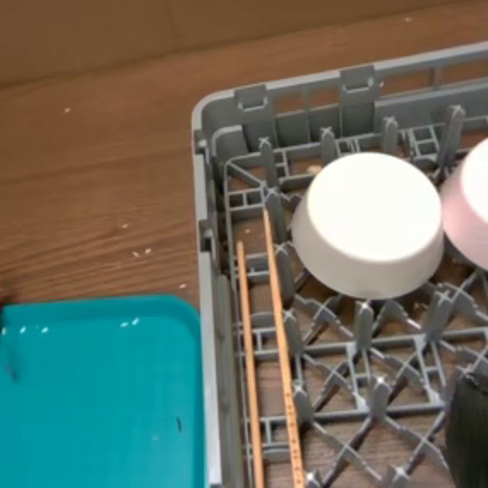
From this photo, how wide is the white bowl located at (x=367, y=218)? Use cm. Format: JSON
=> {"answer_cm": 10.9}
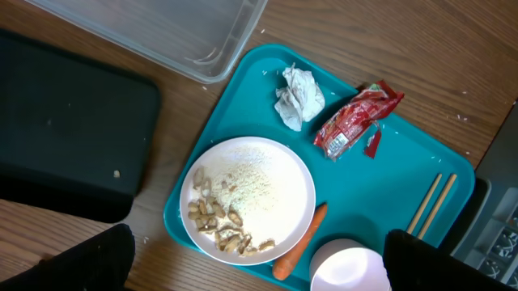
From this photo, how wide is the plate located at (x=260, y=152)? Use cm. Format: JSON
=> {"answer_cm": 18.6}
